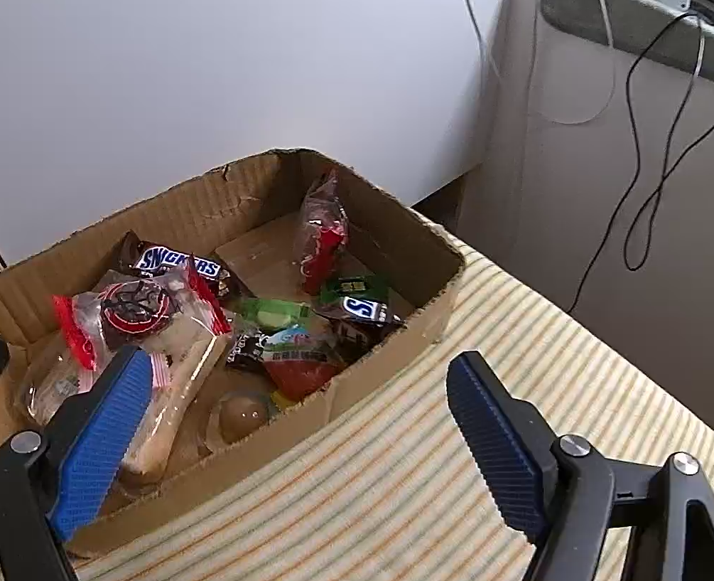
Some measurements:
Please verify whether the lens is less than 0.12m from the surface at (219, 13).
no
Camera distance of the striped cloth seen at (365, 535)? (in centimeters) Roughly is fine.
19cm
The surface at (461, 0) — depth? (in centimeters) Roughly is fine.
40cm
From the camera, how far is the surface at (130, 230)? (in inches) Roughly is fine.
10in
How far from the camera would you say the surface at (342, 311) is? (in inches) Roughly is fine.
8in
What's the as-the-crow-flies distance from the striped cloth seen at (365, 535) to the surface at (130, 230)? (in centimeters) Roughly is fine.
23cm
